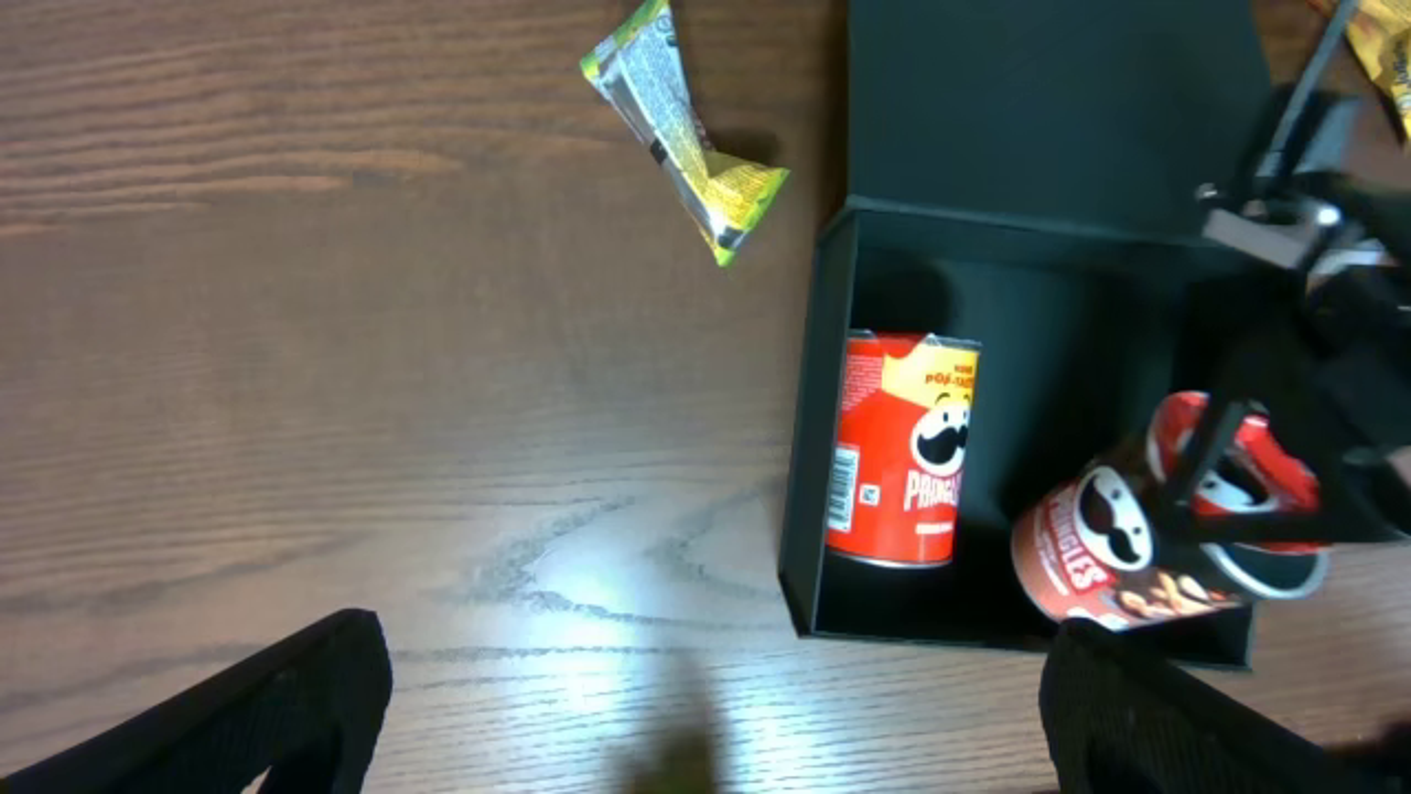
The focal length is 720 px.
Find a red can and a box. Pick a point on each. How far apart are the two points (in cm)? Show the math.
Red can: at (909, 378), depth: about 30.6 cm
Box: at (1050, 117), depth: about 29.6 cm
Gap across the image: about 12.2 cm
Depth gap = 30.6 - 29.6 = 1.0 cm
Total distance = sqrt(gap across the image^2 + depth gap^2) = sqrt(12.2^2 + 1.0^2) = 12.2 cm
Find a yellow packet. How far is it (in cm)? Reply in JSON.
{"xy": [728, 186], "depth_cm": 33.2}
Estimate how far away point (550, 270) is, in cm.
37.0
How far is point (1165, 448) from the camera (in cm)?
25.9
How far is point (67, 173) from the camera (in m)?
0.362
